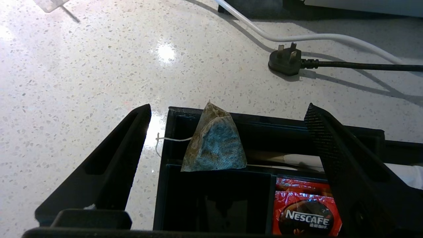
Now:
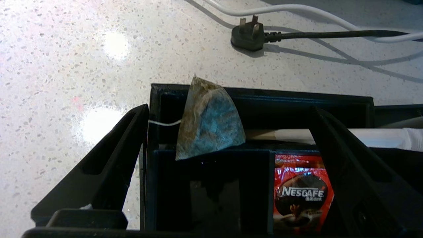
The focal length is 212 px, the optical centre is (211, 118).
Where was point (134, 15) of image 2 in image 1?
[184, 34]
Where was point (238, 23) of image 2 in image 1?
[277, 48]
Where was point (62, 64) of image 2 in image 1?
[121, 72]
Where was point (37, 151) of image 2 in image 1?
[92, 141]
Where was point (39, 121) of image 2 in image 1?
[96, 118]
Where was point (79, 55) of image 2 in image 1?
[135, 66]
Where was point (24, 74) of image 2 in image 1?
[92, 77]
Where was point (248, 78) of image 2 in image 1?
[281, 100]
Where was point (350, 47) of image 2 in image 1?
[395, 80]
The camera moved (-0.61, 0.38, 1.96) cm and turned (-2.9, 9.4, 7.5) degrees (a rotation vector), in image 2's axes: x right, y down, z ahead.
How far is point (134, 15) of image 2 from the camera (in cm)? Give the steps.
Same point in image 1: (184, 34)
Lens distortion: small
Without the rotation = (184, 34) rotated by (2.9, -9.4, -7.5) degrees = (134, 25)
Parallax in y = 25 - 15 = 10 px
Pixels from centre = 25 - 118 = -93 px
Depth = (focal length · move down - pixels from centre · move ahead) / parallax = (212 · 0.38 - (-93) · 1.96) / 10 = (80.56 - (-182.28)) / 10 = 262.84 / 10 = 26.3 cm
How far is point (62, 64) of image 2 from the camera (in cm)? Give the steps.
Same point in image 1: (121, 72)
Lens distortion: small
Without the rotation = (121, 72) rotated by (2.9, -9.4, -7.5) degrees = (68, 72)
Parallax in y = 72 - 64 = 8 px, too small to triangulate
Estimated depth ≈ 22.3 cm
